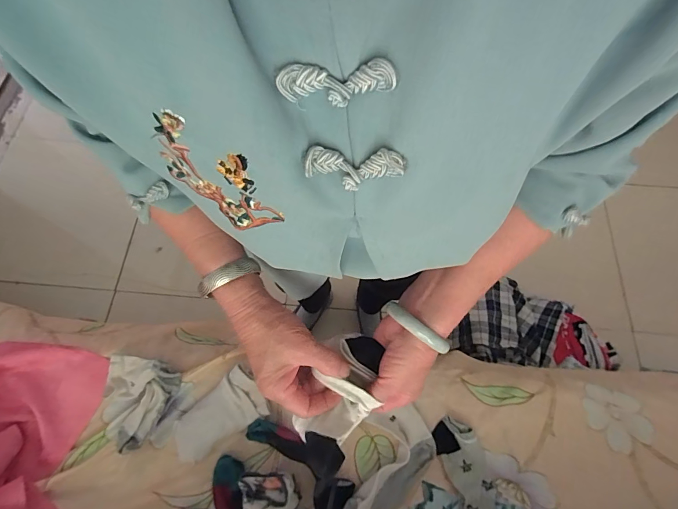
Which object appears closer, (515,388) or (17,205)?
(515,388)

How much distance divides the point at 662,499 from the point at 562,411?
6.97 inches

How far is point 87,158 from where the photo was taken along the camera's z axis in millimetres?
1486

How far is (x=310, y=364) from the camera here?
340 mm

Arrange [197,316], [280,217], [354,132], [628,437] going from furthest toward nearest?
[197,316] → [628,437] → [280,217] → [354,132]

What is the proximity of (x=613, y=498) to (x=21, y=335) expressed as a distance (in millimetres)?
1060

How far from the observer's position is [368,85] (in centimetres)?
16.6

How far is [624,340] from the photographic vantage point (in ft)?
3.955

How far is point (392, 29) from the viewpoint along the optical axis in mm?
150

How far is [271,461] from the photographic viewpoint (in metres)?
0.611

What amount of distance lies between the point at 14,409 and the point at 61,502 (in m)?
0.178

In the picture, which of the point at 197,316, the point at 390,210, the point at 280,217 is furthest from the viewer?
the point at 197,316

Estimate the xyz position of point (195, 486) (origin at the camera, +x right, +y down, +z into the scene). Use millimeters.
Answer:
(-231, 374, 593)

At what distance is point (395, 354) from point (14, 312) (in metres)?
0.784

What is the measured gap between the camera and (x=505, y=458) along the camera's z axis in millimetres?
611

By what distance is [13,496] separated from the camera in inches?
20.62

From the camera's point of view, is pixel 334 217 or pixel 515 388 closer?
pixel 334 217

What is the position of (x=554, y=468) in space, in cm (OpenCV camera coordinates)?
(35.8, 35.6, 61.1)

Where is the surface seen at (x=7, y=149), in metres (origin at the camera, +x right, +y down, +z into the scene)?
(-1.267, -0.402, 1.403)

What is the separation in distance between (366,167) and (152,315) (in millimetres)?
1231

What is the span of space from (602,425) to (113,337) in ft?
2.911

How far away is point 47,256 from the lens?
1.358 m

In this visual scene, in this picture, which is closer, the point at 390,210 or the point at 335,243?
the point at 390,210
